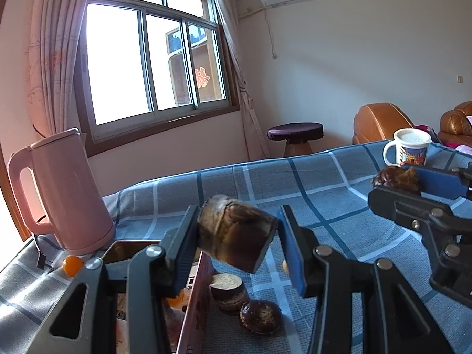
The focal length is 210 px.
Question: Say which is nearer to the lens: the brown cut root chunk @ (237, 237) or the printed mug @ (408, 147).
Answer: the brown cut root chunk

